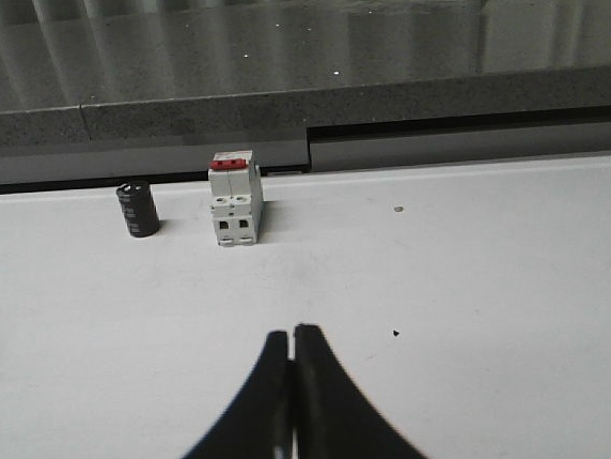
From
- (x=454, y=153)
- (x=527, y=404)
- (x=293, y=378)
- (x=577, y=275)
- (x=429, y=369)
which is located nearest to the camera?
(x=293, y=378)

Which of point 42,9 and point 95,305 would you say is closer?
point 95,305

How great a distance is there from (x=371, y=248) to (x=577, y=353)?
0.557 feet

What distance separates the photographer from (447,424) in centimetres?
29.6

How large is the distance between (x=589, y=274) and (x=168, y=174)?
418 mm

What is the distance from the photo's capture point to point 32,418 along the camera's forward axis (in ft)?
1.040

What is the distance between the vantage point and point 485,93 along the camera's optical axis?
0.518m

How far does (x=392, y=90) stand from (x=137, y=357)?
0.338 metres

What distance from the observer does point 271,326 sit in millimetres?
372

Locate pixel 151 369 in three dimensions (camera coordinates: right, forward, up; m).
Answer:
(-0.101, 0.345, -0.092)

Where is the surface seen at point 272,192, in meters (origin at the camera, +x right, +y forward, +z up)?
(-0.034, 0.544, 0.039)

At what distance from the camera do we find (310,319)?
1.234 ft

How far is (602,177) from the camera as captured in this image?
0.519m

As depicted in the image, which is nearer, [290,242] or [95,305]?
[95,305]

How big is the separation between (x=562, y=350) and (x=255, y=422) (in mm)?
312

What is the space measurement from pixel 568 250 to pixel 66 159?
0.503 m

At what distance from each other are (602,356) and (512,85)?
0.929 feet

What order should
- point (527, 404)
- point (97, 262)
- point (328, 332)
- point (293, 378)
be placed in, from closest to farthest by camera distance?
point (293, 378) → point (527, 404) → point (328, 332) → point (97, 262)

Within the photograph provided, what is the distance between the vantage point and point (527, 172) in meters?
0.538

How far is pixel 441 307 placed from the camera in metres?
0.378

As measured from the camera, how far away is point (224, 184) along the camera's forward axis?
1.464ft

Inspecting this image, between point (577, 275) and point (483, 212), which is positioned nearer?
point (577, 275)

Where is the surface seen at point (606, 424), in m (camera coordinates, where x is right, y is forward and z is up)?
(0.161, 0.289, -0.104)
